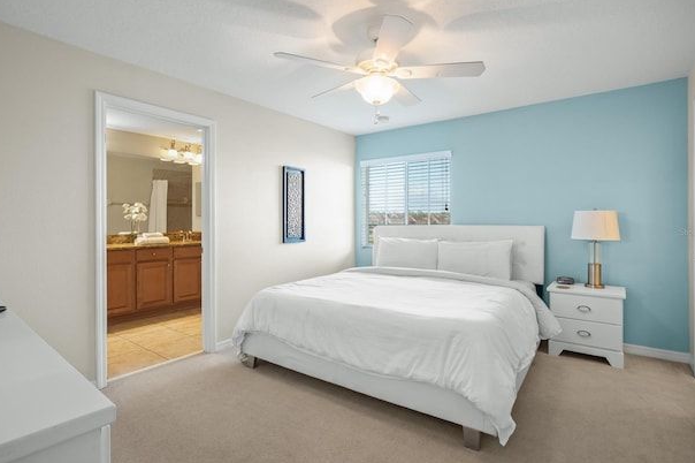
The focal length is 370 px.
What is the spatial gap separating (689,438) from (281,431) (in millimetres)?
2285

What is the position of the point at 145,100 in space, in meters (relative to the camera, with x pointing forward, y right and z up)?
(3.03, -1.63, 1.05)

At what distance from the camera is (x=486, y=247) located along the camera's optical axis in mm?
3694

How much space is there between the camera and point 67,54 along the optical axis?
260cm

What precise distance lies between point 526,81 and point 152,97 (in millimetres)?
3153

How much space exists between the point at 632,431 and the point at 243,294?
3.23 meters

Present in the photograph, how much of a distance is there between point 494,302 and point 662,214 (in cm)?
198

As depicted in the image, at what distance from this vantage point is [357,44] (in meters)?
2.53

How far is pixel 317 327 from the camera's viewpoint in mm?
2567

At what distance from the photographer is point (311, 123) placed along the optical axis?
459 cm

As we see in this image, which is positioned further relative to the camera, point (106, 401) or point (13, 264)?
point (13, 264)

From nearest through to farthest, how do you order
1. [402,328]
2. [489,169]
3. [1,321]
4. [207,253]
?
[1,321] → [402,328] → [207,253] → [489,169]

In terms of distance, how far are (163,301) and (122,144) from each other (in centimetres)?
211

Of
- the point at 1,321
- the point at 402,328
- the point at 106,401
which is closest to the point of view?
the point at 106,401

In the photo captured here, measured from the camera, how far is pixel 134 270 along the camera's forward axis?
177 inches

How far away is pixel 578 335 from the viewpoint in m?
3.23

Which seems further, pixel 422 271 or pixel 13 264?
pixel 422 271

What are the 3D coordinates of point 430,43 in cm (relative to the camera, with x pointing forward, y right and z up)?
(251, 56, 127)

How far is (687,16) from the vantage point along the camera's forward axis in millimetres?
2199

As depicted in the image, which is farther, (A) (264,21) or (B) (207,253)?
(B) (207,253)

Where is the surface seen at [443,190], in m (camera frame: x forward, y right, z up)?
(4.55, 1.18, 0.50)

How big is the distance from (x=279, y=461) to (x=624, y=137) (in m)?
3.83

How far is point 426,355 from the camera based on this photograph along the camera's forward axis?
2096 millimetres
